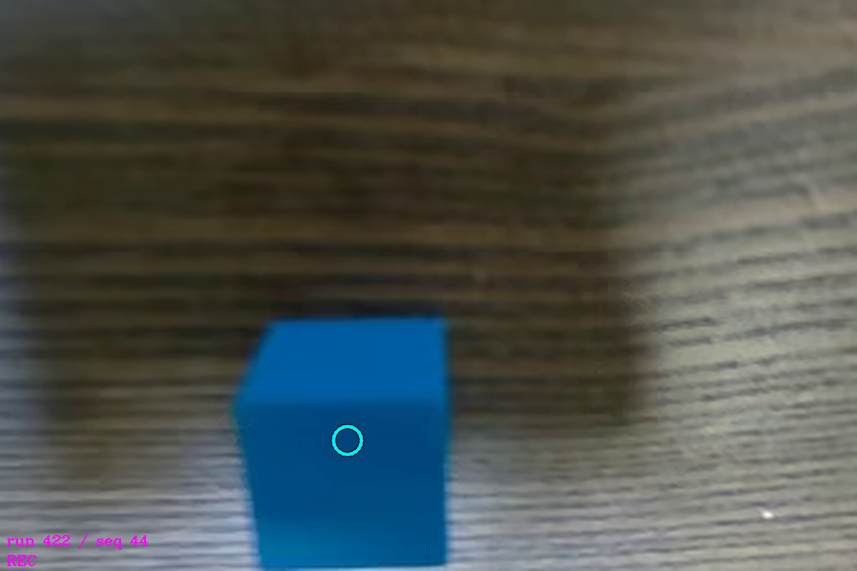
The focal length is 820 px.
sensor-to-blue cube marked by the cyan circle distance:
0.10 meters.
